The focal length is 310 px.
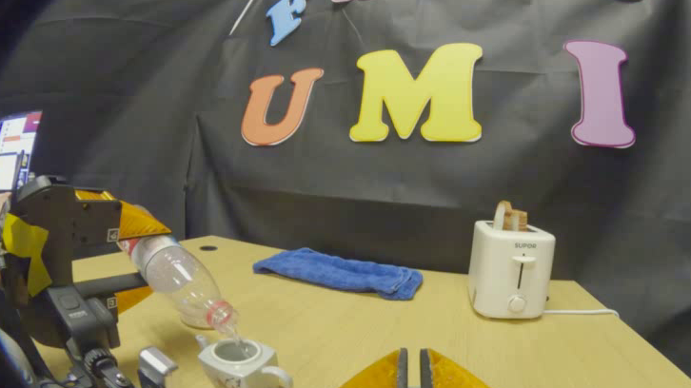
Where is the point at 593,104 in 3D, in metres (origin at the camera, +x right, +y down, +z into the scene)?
(0.494, -0.234, 0.444)

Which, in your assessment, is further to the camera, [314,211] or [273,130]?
[273,130]

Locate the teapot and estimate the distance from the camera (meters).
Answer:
(242,369), 0.199 meters

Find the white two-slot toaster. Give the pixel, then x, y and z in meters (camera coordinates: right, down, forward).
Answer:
[511, 273], at (0.250, 0.138, 0.394)

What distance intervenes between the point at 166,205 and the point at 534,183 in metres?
1.178

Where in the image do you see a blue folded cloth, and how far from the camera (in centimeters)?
(341,273), 62.5 centimeters

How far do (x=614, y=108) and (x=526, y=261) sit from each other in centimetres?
43.1

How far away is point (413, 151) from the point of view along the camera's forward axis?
0.717m

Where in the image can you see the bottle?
(187, 290)

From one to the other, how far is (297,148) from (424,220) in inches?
17.62

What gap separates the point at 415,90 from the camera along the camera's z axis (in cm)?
71.9

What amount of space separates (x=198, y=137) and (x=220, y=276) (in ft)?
2.371

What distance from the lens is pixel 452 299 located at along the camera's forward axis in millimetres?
518

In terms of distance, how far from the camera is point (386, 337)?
377 mm

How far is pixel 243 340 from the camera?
24.0 centimetres

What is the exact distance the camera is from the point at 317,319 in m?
0.436

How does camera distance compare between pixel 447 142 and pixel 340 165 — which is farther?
pixel 340 165

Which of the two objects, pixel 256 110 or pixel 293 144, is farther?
pixel 256 110

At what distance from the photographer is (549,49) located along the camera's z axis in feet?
1.683

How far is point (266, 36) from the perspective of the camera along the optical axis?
1.059 meters

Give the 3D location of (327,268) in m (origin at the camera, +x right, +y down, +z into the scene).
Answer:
(-0.043, 0.184, 0.646)

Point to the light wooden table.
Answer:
(568, 382)
